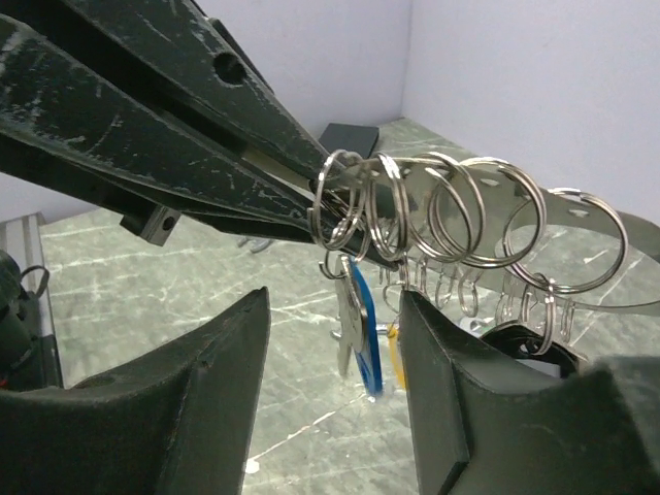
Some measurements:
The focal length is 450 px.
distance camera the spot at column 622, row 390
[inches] 1.3
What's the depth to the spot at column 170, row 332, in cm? 51.5
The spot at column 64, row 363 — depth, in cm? 48.9
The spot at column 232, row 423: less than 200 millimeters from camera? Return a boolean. True
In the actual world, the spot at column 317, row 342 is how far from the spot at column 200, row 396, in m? 0.415
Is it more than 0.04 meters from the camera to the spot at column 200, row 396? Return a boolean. True
